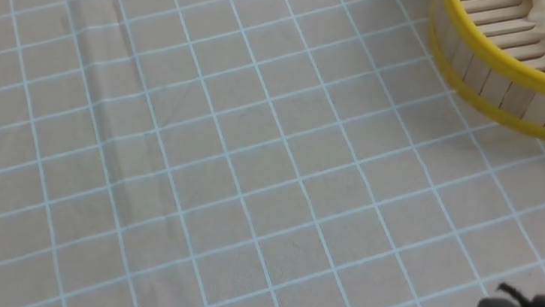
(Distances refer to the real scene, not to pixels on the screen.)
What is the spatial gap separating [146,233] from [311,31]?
241mm

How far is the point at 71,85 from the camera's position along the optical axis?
588 mm

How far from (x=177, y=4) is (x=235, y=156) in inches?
6.91

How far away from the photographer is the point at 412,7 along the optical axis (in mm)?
635

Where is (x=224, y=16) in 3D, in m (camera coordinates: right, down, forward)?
(-0.044, -0.126, 0.631)

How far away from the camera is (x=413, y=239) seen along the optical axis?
1.693ft

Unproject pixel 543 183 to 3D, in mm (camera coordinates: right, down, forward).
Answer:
(215, 24, 546)

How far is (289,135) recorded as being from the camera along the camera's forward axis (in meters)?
0.563

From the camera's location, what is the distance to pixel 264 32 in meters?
0.620

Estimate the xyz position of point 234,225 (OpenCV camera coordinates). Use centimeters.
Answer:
(-2.9, 5.5, 51.9)

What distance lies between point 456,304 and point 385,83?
20.0 cm

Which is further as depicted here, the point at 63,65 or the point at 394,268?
the point at 63,65

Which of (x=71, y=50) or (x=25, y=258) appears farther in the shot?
(x=71, y=50)

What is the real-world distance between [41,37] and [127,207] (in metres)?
0.197

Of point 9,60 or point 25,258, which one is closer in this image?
point 25,258

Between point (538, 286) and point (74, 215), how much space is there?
1.154 ft

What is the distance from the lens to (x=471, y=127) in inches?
22.40

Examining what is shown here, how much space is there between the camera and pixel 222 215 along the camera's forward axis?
20.62 inches

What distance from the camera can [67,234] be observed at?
0.514m

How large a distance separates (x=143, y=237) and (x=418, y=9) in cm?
32.7

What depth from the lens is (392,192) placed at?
21.15 inches
